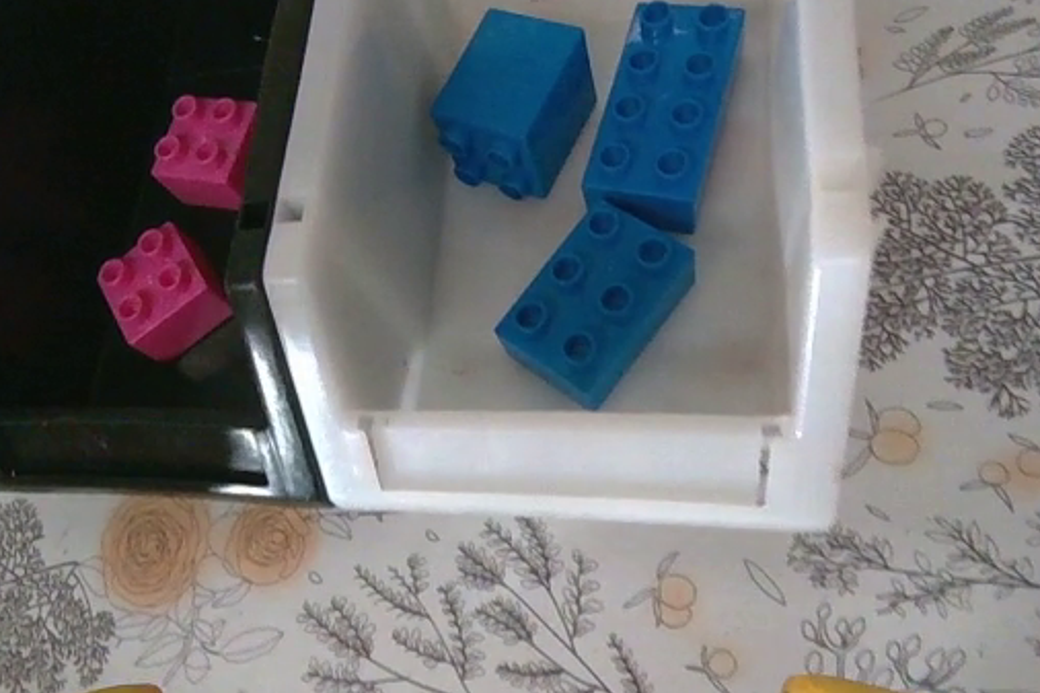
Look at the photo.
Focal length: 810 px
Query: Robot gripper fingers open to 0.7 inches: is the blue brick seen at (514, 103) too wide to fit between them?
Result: yes
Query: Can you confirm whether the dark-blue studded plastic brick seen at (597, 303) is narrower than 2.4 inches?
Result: yes
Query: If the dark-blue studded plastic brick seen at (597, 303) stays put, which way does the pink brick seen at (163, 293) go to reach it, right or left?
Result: right
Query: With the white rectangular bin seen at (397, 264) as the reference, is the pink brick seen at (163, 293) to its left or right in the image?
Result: left
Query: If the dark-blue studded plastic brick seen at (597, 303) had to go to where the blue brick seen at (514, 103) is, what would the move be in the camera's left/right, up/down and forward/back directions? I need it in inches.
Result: left 0.8 inches, up 2.3 inches, forward 0.6 inches
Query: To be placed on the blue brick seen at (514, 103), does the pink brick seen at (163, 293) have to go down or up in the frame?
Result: up
